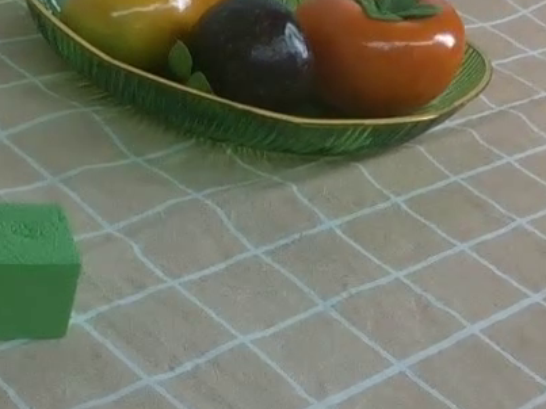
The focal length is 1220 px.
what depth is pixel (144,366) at Close to 0.433 m.
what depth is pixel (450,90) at Close to 0.639 m.
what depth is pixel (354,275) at Close to 0.530 m.
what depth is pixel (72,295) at Close to 0.423 m.
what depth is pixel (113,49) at Close to 0.584 m.
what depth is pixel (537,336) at Close to 0.533 m.
